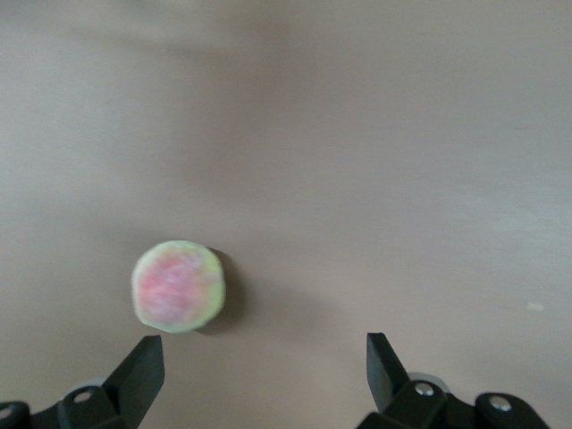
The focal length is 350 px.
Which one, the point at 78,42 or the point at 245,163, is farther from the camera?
the point at 78,42

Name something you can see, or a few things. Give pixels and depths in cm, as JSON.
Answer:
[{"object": "dull pink-and-green fruit", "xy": [179, 286], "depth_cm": 26.7}]

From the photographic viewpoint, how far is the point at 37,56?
1.260 ft

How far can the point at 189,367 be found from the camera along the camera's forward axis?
32.6 cm

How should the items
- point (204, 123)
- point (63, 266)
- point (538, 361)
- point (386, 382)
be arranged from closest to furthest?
point (386, 382), point (538, 361), point (204, 123), point (63, 266)

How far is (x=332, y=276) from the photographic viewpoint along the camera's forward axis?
30.1cm

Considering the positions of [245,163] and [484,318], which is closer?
[484,318]

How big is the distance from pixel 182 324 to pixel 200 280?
3.8 cm

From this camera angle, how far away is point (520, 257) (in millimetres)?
271

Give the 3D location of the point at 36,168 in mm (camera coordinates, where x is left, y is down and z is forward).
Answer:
(277, -52, 377)

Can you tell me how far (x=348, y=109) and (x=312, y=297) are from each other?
169mm

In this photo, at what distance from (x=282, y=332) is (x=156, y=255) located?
0.128 meters

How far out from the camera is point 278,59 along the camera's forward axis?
322 millimetres

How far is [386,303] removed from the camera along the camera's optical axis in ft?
0.954

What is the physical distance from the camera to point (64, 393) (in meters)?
0.353

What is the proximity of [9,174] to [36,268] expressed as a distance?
11.2 cm

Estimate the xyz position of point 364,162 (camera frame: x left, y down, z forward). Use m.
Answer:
(-0.066, -0.047, 0.300)

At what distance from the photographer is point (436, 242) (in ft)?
0.933
